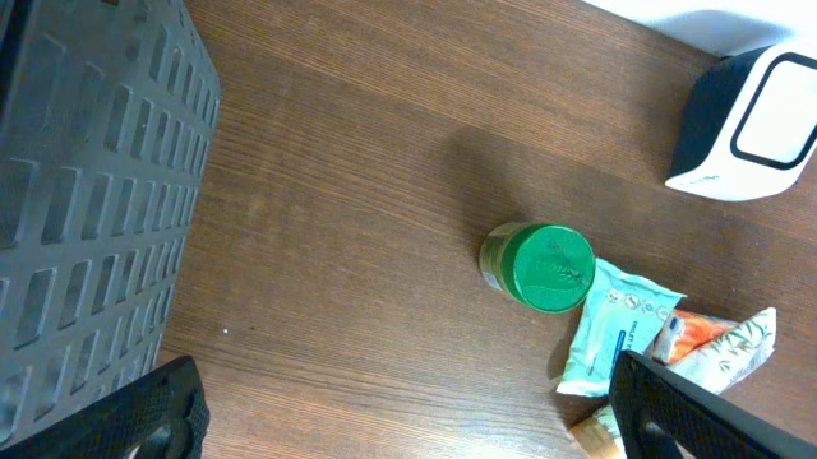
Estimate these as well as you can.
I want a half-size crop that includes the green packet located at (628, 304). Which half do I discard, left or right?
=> Left.
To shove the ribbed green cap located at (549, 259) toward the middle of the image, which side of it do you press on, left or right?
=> Right.
